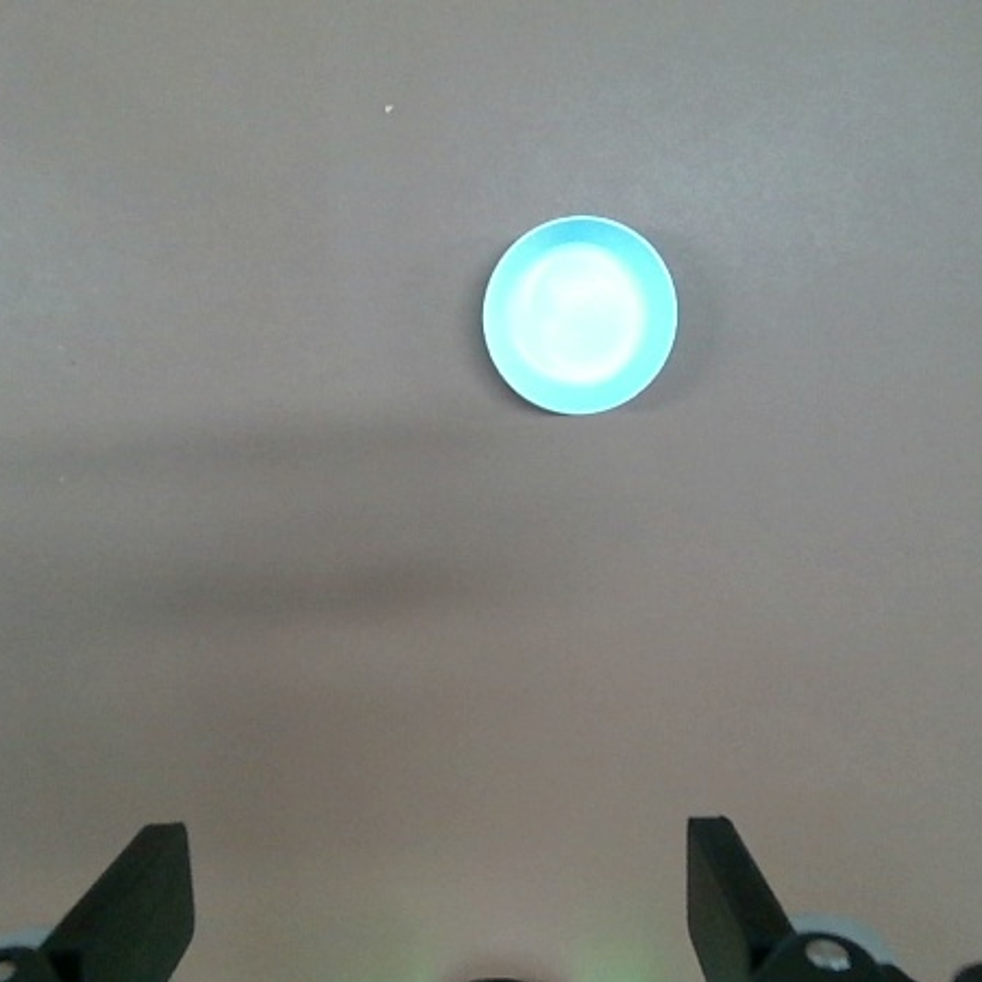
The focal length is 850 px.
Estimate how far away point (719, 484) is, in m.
0.583
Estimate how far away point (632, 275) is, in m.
0.547
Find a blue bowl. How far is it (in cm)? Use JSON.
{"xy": [580, 314], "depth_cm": 55.7}
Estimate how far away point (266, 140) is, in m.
0.539
